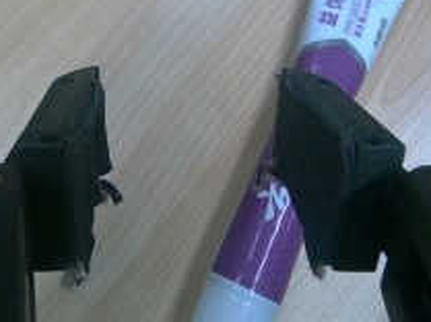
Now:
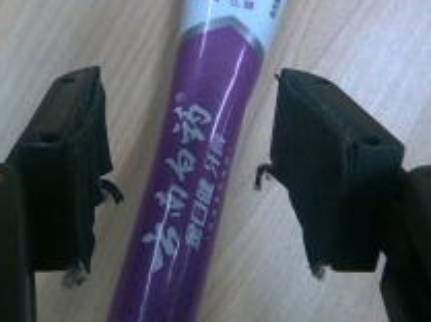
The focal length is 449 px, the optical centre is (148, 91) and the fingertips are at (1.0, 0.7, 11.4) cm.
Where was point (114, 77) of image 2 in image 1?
[234, 80]
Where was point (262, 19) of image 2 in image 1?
[367, 46]
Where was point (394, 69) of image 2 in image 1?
out of view
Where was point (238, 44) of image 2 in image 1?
[348, 59]
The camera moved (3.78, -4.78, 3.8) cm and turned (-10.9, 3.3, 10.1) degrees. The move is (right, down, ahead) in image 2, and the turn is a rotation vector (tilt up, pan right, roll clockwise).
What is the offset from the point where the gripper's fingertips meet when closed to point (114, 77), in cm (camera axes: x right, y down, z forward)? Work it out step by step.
In image 1: (234, 80)
Lens distortion: small
Without the rotation = (234, 80) rotated by (10.9, -3.3, -10.1) degrees = (198, -19)
Parallax in y = -19 − 77 = -96 px
Pixels from centre = -19 − 91 = -110 px
Depth = (focal length × move down − pixels from centre × move ahead) / parallax = (449 × (-4.78) − (-110) × 3.8) / (-96) = (-2146.22 − (-418)) / (-96) = -1728.22 / (-96) = 18.0 cm
Right of the camera = (x − centre x) × depth / focal length = (114 − 148) × 18.0 / 449 = -1.4 cm
Down from the camera = (y − centre y) × depth / focal length = (77 − 91) × 18.0 / 449 = -0.6 cm
From the fingertips = (right, down, depth) − fingertips = (-1.4, -0.6, 18.0) − (1.0, 0.7, 11.4) = (-2.4, -1.3, 6.6) cm
If I closed now, would that point be between the fingertips? no
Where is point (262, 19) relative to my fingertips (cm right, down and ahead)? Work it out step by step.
In image 1: (367, 46)
Lens distortion: small
Without the rotation = (367, 46) rotated by (10.9, -3.3, -10.1) degrees = (326, -77)
Parallax in y = -77 − 19 = -96 px
Pixels from centre = -77 − 91 = -168 px
Depth = (focal length × move down − pixels from centre × move ahead) / parallax = (449 × (-4.78) − (-168) × 3.8) / (-96) = (-2146.22 − (-638.4)) / (-96) = -1507.82 / (-96) = 15.7 cm
Right of the camera = (x − centre x) × depth / focal length = (262 − 148) × 15.7 / 449 = 4.0 cm
Down from the camera = (y − centre y) × depth / focal length = (19 − 91) × 15.7 / 449 = -2.5 cm
From the fingertips = (right, down, depth) − fingertips = (4.0, -2.5, 15.7) − (1.0, 0.7, 11.4) = (3.0, -3.2, 4.3) cm
If I closed now, would that point be between the fingertips? no
